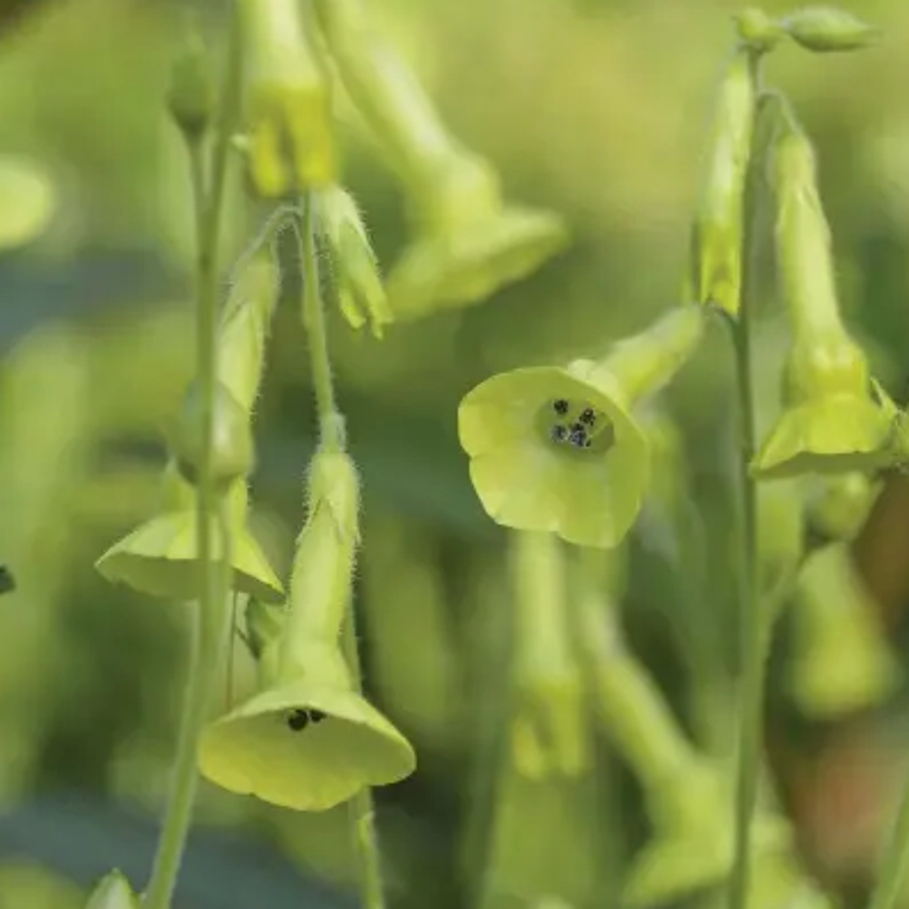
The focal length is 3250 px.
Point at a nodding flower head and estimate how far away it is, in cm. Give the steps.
Pixel: (310, 676)
Edges: (296, 809), (337, 452)
Size in the image = √((337 - 296)² + (809 - 452)²) = 359 px
Actual size ≈ 2.5 cm
Distance from the camera = focal length × actual size / size in the image = 3250 × 2.5 / 359 = 22.6 cm
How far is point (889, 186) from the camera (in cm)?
39.5
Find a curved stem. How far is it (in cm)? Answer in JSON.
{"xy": [745, 795], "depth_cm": 25.0}
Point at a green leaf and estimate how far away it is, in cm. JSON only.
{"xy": [207, 887], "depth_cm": 32.9}
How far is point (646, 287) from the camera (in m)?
0.437
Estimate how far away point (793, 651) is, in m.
0.353
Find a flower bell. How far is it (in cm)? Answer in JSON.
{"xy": [429, 166], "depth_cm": 26.3}
